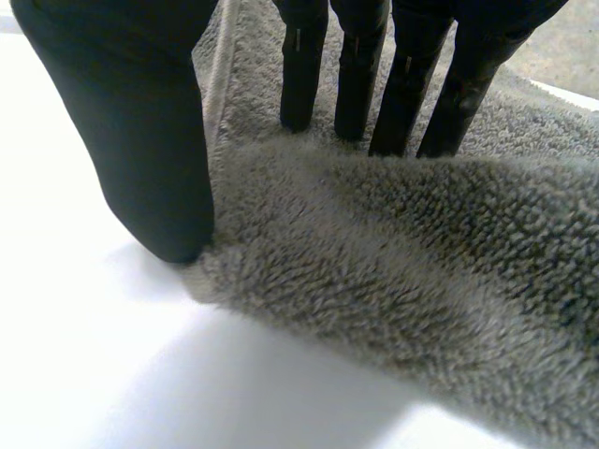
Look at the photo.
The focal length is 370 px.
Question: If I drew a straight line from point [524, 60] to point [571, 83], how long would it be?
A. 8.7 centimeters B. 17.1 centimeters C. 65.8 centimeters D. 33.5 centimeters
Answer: A

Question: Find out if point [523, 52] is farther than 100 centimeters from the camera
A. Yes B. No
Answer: B

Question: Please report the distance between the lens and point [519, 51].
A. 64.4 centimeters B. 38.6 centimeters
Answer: A

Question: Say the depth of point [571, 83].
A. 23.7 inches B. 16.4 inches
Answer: A

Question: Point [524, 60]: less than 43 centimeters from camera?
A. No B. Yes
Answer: A

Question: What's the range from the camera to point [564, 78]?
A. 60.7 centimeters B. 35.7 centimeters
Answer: A

